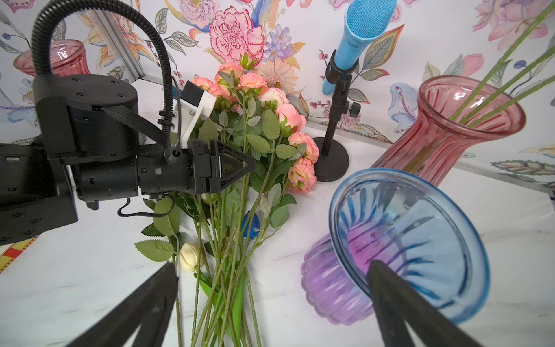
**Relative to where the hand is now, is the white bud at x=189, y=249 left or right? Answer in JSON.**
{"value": "left"}

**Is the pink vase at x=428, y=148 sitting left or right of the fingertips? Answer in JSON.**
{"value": "right"}

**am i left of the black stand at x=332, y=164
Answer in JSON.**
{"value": true}

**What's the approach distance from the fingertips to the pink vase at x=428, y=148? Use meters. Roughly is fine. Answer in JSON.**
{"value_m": 0.17}

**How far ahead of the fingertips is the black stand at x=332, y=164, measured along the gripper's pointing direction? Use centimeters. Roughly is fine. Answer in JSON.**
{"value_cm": 32}

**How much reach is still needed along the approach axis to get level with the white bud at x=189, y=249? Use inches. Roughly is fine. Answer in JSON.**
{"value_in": 6}

